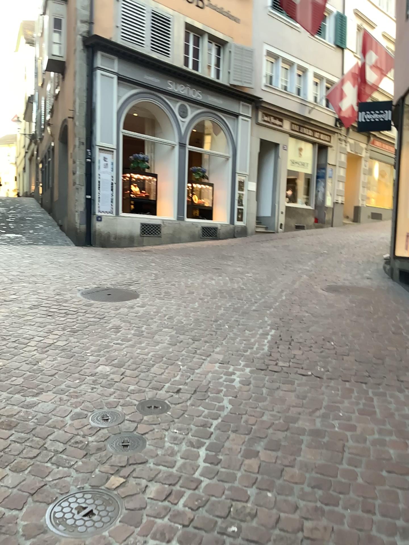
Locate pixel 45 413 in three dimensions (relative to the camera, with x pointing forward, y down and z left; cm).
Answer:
(256, 83, 90)

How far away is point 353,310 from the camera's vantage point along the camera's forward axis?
4.96 metres

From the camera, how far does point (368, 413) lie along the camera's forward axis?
2.63 meters

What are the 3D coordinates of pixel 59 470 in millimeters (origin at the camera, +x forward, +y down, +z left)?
(2082, 937, 661)

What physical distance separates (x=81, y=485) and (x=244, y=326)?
267cm

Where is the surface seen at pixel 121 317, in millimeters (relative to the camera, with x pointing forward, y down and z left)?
(4469, 500, 811)

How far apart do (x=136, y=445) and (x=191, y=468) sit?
1.13ft

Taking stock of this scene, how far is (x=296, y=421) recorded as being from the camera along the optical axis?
2.55 m

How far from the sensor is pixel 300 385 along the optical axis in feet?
9.95

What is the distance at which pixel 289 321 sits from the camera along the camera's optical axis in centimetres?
459

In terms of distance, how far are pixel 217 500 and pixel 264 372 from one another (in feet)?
4.72

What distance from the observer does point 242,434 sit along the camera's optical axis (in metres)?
2.42

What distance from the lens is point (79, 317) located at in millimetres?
4352

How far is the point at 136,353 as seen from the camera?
3.56 metres

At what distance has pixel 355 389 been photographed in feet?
9.69

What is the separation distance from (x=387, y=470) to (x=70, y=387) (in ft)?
6.19

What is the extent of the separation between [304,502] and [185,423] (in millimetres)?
836
